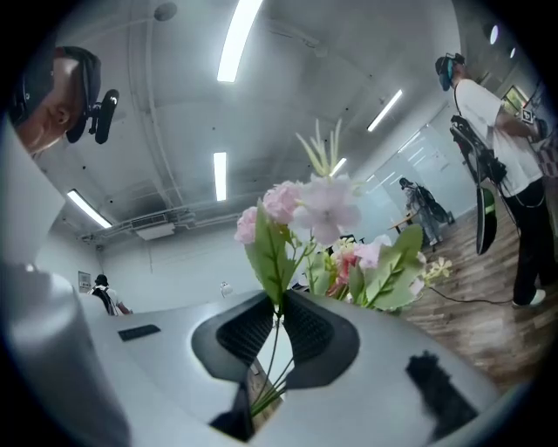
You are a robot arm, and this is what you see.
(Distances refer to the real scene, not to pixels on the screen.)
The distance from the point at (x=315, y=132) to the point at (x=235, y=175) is 8.0 feet.
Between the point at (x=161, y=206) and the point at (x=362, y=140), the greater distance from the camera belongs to the point at (x=362, y=140).
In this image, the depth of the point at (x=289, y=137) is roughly 9.7 feet.
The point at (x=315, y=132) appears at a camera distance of 10.0 feet.
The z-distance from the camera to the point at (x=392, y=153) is 9.4 feet.
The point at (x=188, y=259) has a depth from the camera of 9.7 feet.
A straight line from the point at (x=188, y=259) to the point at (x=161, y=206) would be 5.0 feet long.
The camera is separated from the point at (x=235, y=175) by 11.0 feet.
